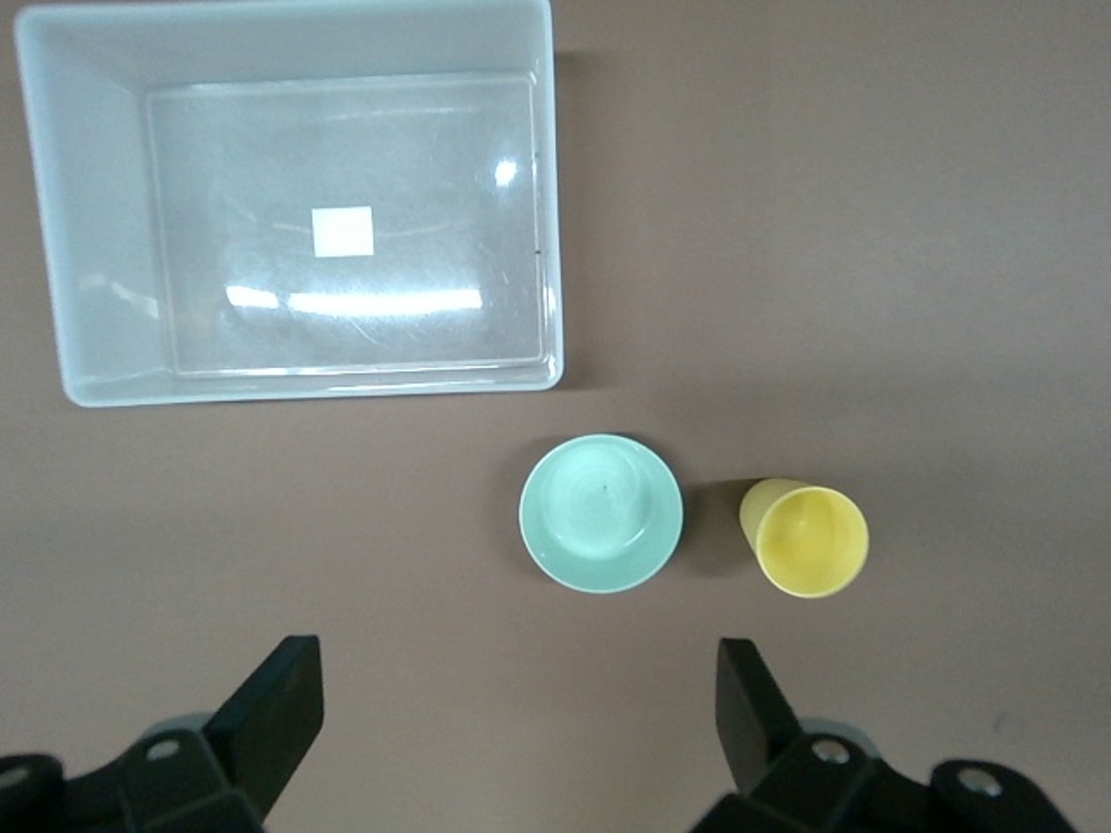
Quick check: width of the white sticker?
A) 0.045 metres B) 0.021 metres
A
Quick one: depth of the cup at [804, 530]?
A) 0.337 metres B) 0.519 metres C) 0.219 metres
B
